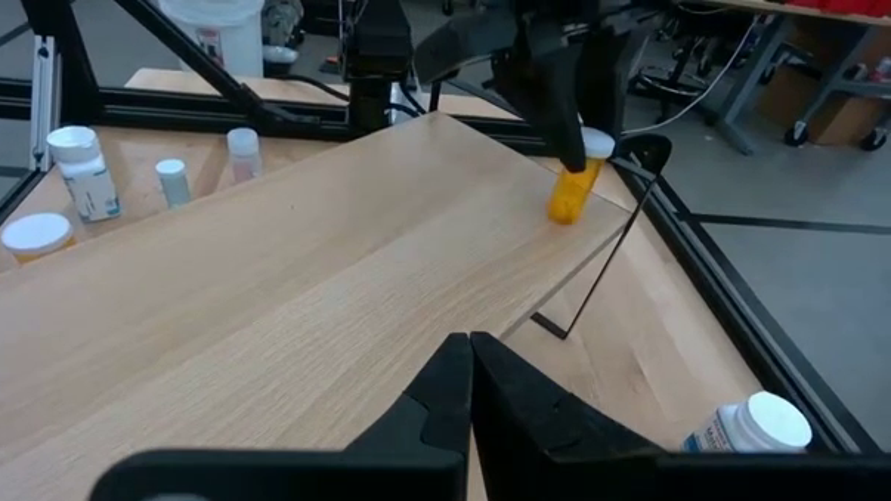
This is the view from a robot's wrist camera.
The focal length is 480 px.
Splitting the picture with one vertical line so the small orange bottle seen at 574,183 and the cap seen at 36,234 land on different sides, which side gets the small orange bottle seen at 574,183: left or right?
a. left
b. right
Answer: b
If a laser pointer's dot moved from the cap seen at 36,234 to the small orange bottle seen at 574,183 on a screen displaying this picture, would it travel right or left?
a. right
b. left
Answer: a
